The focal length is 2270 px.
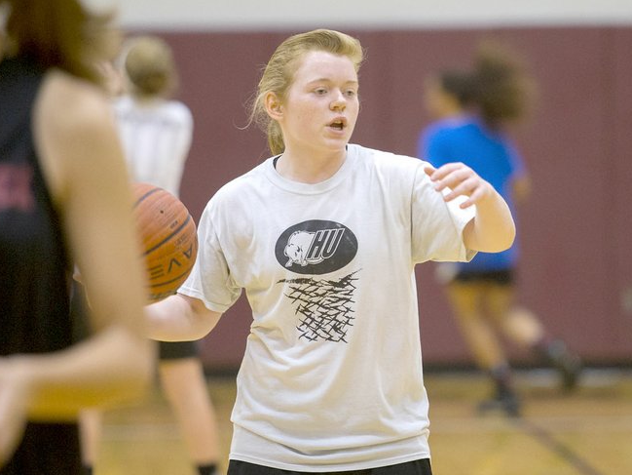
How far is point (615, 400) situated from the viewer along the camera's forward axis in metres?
15.0

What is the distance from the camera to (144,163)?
31.7 feet

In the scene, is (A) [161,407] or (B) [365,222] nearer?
(B) [365,222]

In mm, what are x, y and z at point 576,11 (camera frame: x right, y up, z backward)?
(1966, 1702, -17063)

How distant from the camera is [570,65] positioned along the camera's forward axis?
16.5 metres

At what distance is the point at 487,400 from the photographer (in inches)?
587

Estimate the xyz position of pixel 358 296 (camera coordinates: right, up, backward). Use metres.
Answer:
(0.10, -0.13, -5.07)

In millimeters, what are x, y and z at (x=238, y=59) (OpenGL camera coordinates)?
(-567, 1297, -16483)

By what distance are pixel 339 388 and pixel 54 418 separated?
85.9 inches

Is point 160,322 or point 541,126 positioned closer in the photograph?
point 160,322

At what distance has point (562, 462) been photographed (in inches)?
446

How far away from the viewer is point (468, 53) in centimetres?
1659

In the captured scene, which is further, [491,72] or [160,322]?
[491,72]

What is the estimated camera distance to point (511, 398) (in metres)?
13.8

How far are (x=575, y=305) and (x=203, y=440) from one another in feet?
26.2

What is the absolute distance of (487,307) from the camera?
54.5ft

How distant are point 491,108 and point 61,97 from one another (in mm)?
11897

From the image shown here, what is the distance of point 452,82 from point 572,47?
2175 millimetres

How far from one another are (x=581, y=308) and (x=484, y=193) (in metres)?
11.8

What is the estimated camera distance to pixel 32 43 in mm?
2750

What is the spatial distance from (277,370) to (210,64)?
11565mm
